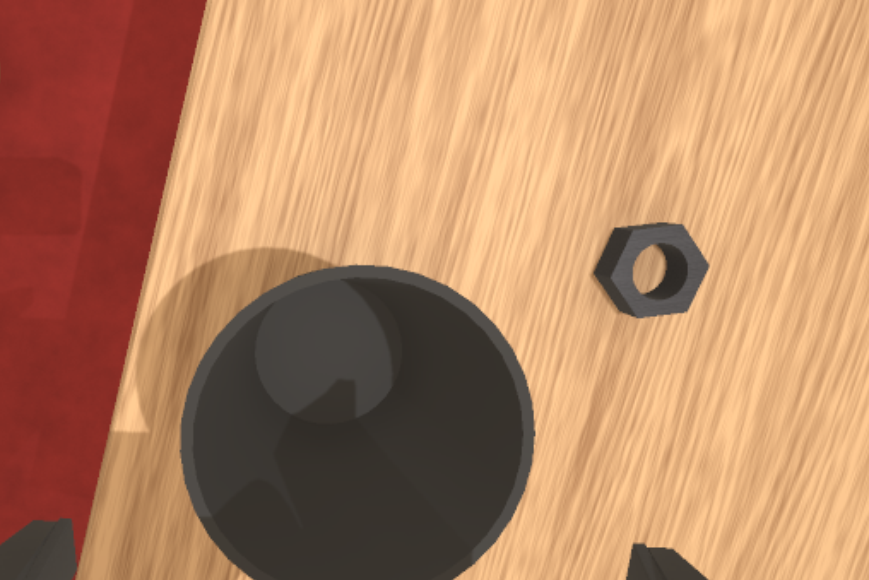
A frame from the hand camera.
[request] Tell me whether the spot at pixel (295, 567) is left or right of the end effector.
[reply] left
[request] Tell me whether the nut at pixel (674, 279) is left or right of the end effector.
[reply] right
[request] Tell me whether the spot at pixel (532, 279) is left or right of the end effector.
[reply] right
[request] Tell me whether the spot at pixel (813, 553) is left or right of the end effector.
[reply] right
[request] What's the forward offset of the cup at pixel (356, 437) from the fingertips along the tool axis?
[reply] 15.2cm
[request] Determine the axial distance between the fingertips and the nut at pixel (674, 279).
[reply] 18.9cm
